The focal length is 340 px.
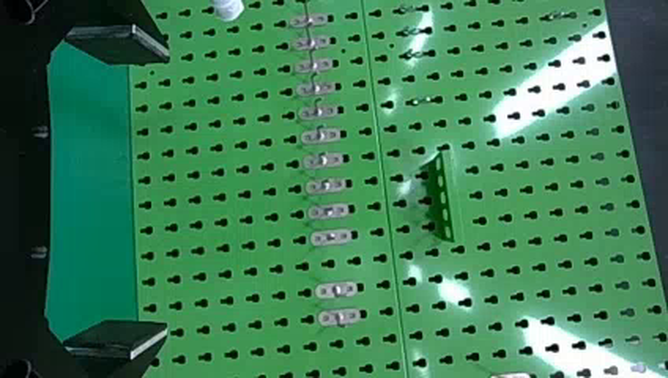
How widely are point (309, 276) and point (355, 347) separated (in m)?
0.157

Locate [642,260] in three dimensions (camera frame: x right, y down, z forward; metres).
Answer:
(0.584, 0.131, 0.641)

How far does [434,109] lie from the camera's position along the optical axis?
68.1cm

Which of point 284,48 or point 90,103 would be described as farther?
point 284,48

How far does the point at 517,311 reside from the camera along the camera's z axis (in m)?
0.637

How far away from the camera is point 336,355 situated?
635 millimetres

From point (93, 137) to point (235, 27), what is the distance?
0.352 m

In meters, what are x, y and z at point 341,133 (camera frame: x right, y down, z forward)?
(0.011, -0.120, 0.694)

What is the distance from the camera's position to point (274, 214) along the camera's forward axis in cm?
68.4

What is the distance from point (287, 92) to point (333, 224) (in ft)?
0.950

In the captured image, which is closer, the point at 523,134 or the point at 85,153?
the point at 85,153

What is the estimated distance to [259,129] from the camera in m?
0.685

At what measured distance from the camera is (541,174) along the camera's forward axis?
66.3cm

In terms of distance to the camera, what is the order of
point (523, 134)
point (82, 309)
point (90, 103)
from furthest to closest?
point (523, 134) → point (90, 103) → point (82, 309)

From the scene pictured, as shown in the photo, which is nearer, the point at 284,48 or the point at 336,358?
the point at 336,358

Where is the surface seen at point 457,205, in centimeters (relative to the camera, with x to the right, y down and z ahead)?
(20.9, 2.3, 58.3)

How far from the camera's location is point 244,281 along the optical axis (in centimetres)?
65.3

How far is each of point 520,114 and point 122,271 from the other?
824 millimetres

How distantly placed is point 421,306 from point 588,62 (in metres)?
0.597

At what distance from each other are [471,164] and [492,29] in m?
0.290

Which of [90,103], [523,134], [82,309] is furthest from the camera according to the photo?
[523,134]

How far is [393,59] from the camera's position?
694 mm

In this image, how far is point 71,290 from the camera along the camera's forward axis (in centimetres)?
51.8
